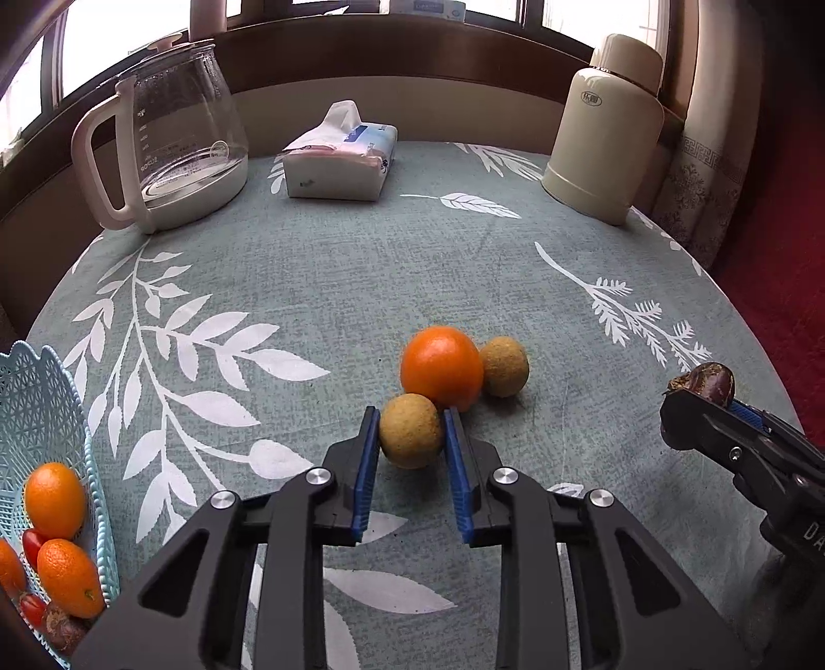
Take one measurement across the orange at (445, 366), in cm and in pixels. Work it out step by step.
True span ≈ 3.6 cm
Opposite edges: (405, 349), (482, 382)
Apparent span = √((482 - 405)² + (382 - 349)²) = 84 px
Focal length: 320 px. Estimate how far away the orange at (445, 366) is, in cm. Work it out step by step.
Distance = focal length × true span / apparent span = 320 × 3.6 / 84 = 13.7 cm
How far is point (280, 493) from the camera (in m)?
0.071
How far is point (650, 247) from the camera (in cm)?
29.0
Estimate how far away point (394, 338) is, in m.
0.171
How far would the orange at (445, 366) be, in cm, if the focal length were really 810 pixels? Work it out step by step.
Distance = focal length × true span / apparent span = 810 × 3.6 / 84 = 34.7 cm
